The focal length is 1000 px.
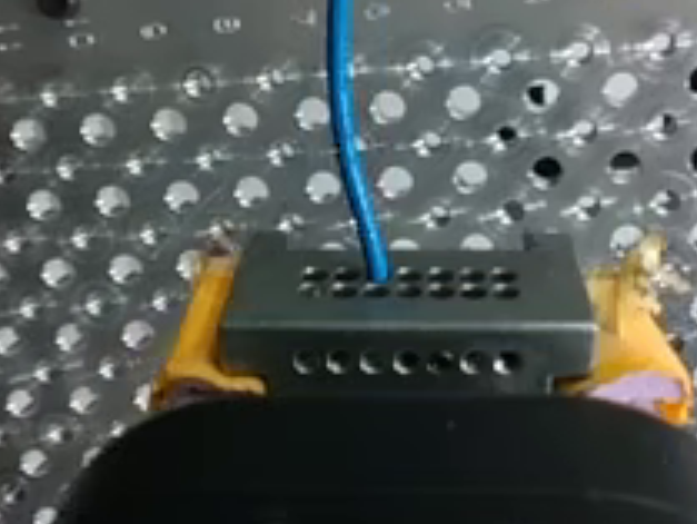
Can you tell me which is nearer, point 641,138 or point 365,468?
point 365,468

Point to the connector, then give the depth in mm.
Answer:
[401,308], 121 mm

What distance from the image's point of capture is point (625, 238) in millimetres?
260

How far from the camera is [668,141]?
0.25 metres

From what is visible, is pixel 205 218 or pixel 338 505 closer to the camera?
pixel 338 505

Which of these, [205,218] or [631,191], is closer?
[631,191]

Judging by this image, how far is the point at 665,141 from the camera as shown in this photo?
251 mm

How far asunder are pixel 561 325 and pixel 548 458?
0.04 m

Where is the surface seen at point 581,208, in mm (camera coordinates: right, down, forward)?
(62, -14, 261)

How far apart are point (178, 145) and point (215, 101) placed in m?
0.02

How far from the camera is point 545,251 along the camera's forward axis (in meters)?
0.13

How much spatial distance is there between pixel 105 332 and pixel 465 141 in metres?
0.12

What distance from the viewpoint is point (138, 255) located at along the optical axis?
0.941 ft

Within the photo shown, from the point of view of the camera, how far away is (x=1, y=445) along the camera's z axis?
315mm

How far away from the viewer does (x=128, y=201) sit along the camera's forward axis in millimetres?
282

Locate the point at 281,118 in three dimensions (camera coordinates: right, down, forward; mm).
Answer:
(-18, -38, 267)

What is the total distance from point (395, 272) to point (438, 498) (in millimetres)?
54

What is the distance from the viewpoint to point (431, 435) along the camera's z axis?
8.5 centimetres
